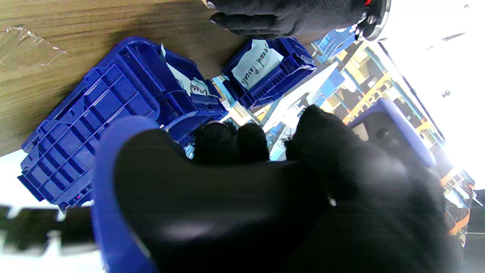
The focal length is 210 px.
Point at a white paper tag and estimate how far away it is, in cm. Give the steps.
Location: (262, 59)
Endpoints: (239, 82), (269, 47)
Size in the image = √((269 - 239)² + (82 - 47)²) = 46 px
Physical size ≈ 12.2 cm
Depth = focal length · physical size / size in the image = 210 · 12.2 / 46 = 55.7 cm
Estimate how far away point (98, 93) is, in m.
0.263
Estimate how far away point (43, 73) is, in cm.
26.1
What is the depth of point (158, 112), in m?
0.257
